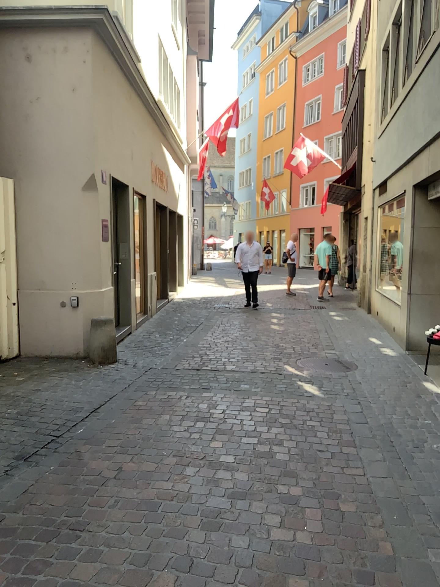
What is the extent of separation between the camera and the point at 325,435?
145 inches

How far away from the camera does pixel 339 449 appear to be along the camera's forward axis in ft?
11.3

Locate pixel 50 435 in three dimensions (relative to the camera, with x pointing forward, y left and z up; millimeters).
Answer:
(3633, 1259, -1062)

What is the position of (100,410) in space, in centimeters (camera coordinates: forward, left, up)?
(417, 102, -101)

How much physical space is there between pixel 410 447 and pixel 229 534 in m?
1.73

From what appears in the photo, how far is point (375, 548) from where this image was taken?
2.33 m

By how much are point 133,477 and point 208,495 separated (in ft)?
1.67

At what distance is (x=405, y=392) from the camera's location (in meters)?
4.78

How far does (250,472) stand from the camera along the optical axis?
3049 mm

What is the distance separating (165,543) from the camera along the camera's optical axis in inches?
90.7

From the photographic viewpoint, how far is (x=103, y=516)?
2.54 m

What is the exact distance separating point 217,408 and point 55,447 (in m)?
1.41

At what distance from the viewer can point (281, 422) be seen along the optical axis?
395cm

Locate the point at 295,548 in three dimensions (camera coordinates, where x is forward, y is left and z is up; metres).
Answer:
(2.30, -0.35, -1.20)

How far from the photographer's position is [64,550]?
2256mm
